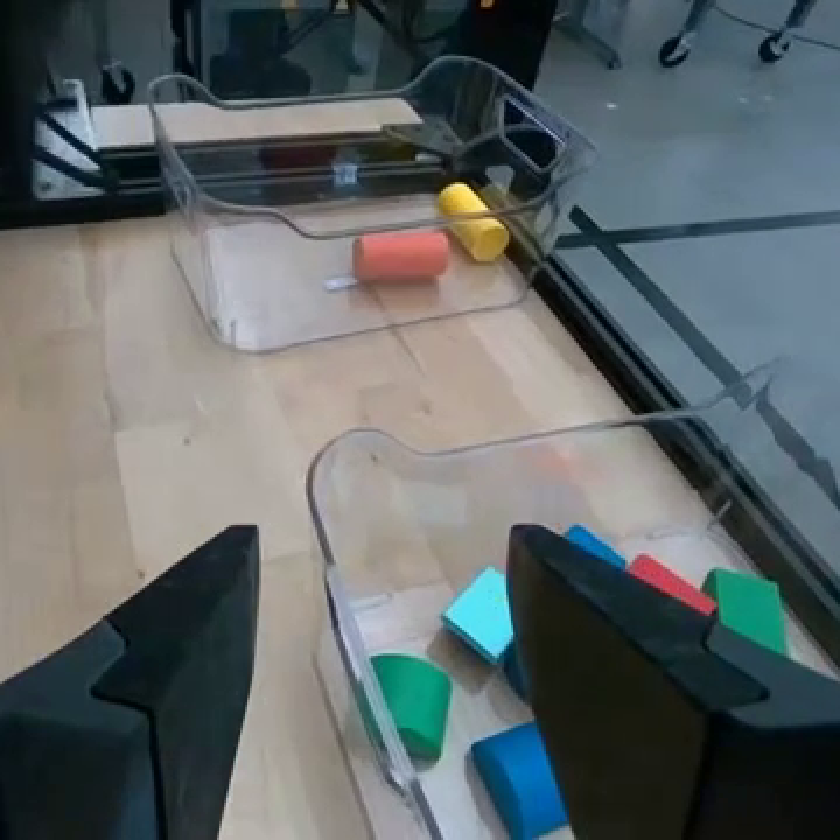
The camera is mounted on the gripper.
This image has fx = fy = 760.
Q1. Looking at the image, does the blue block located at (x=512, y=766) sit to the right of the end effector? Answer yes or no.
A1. yes

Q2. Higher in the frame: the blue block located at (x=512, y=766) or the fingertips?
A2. the fingertips

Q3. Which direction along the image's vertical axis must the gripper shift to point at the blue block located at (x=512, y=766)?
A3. down

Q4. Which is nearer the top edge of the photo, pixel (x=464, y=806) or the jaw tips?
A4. the jaw tips

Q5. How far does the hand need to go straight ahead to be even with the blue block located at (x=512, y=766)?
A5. ~4.9 inches

